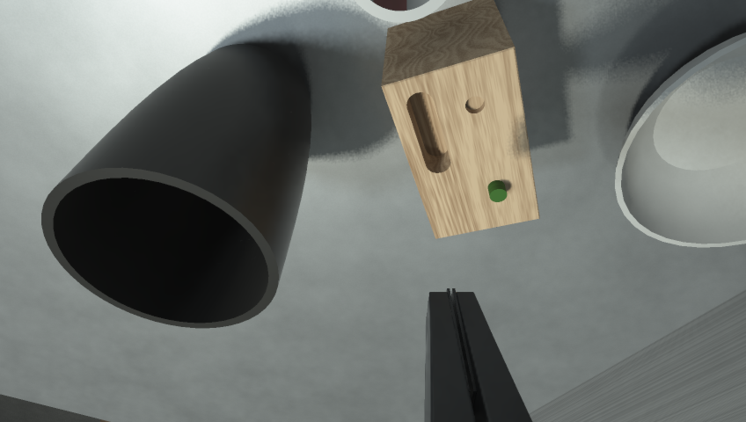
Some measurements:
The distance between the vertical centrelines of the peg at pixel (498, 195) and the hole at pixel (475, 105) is 4.4 centimetres.
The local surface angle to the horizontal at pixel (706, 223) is 59°.
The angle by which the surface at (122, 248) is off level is 90°.
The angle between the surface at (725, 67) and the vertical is 88°.
